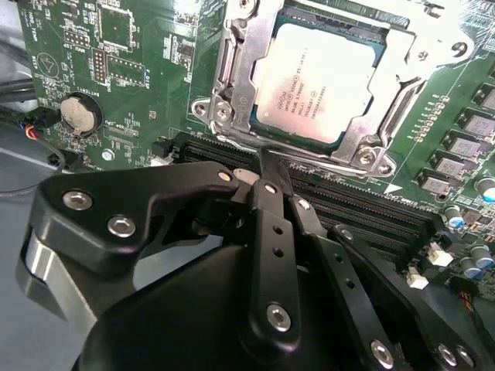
width of the cpu in scene	4.9 cm.
the coin battery or the cpu nearer camera	The cpu.
distance camera to the green motherboard	15.5 cm.
